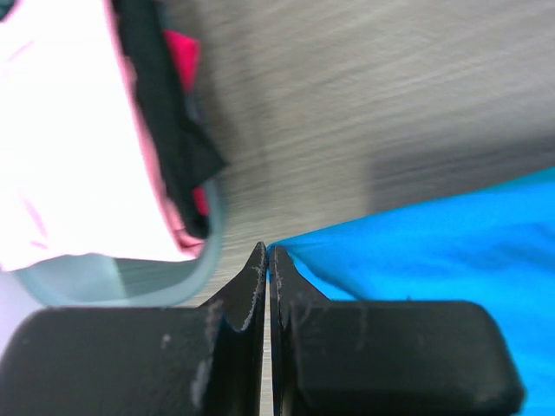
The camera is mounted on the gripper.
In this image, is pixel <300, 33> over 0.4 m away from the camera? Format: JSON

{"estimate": false}

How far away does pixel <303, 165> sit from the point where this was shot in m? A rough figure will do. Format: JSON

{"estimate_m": 0.31}

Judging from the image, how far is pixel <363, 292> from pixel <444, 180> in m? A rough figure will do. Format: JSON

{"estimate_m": 0.11}

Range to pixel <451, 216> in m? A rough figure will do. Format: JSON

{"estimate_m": 0.26}

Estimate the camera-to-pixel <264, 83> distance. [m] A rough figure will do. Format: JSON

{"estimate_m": 0.31}

